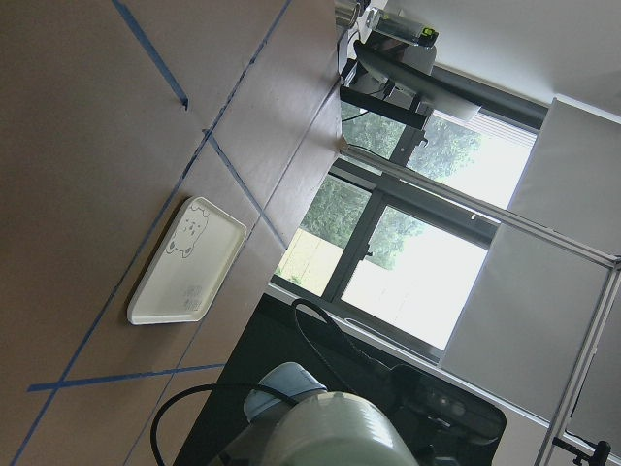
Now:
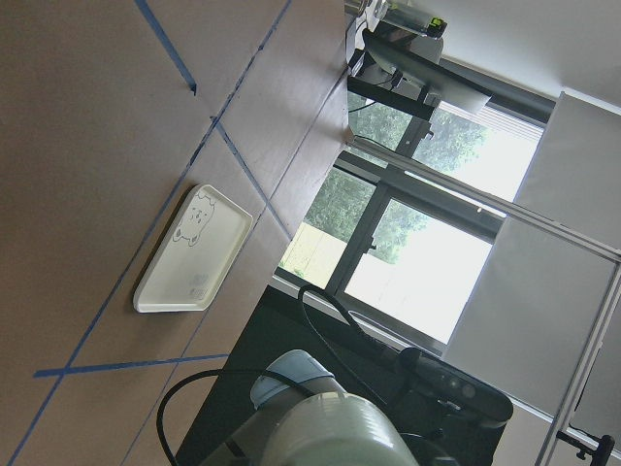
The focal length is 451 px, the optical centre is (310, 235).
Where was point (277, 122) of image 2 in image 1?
[270, 133]
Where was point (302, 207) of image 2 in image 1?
[297, 215]
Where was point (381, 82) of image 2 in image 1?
[374, 91]
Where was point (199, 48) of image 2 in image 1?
[190, 63]
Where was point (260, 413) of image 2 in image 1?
[252, 426]
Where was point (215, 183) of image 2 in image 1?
[208, 194]
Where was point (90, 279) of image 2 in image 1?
[83, 292]
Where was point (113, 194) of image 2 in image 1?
[105, 209]
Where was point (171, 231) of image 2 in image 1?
[164, 243]
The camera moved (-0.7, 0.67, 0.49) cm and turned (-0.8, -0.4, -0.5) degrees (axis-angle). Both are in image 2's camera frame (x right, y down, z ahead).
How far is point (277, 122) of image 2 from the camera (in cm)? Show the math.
Same point in image 1: (270, 133)
Lens distortion: small
Without the rotation = (270, 133) rotated by (0.8, 0.4, 0.5) degrees = (274, 126)
Parallax in y = 126 - 122 = 4 px, too small to triangulate
Estimated depth ≈ 87.8 cm
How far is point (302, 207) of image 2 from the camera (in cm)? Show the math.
Same point in image 1: (297, 215)
Lens distortion: small
Without the rotation = (297, 215) rotated by (0.8, 0.4, 0.5) degrees = (300, 209)
Parallax in x = 300 - 302 = -2 px, too small to triangulate
Estimated depth ≈ 136.4 cm
